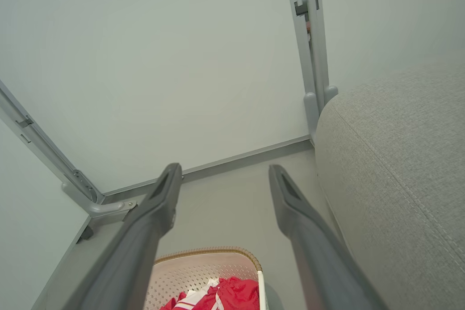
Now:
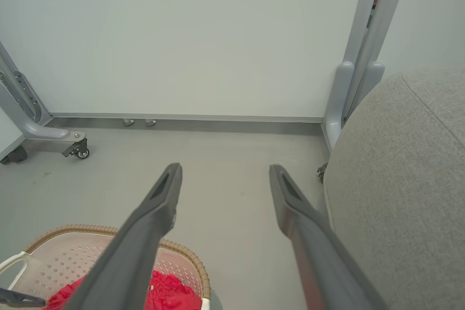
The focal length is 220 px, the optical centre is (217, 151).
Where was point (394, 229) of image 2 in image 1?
[345, 190]
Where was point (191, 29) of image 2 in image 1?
[195, 105]
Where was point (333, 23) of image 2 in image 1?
[288, 72]
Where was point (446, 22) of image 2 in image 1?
[365, 46]
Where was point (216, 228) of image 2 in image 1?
[255, 240]
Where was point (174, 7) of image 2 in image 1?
[180, 96]
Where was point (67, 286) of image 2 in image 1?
[161, 308]
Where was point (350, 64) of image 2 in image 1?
[312, 93]
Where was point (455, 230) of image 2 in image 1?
[362, 178]
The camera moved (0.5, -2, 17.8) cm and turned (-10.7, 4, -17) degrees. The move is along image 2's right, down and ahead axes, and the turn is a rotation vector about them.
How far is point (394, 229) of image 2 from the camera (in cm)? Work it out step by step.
Match in image 1: (345, 190)
Lens distortion: small
Corrected for the turn = (345, 190) rotated by (10.7, -4, 17) degrees = (312, 180)
Disparity in x = 312 − 394 = -82 px
Pixels from centre = 312 − 217 = 95 px
Depth = (focal length × move right − pixels from centre × move ahead) / disparity = (220 × 0.5 − 95 × 17.8) / (-82) = (110 − 1691) / (-82) = -1581 / (-82) = 19.3 cm
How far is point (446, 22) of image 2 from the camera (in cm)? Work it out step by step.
Match in image 1: (365, 46)
Lens distortion: too large to triangulate
Depth by eye ≈ 41.3 cm
